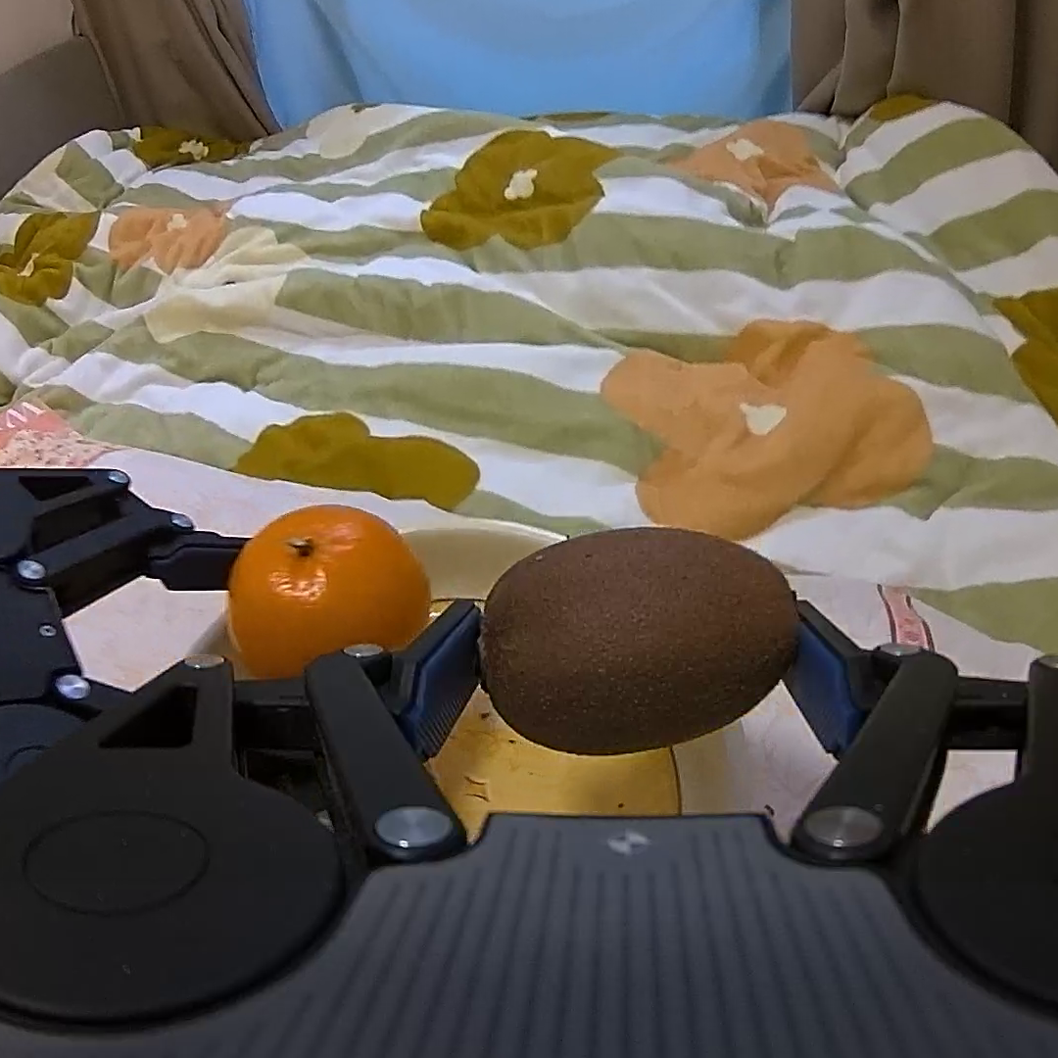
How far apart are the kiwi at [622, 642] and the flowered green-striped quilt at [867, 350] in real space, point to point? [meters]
0.567 meters

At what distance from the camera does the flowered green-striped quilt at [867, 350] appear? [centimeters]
62.7 centimeters

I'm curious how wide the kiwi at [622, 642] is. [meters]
0.055 meters

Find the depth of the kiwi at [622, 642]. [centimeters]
11.6 centimeters

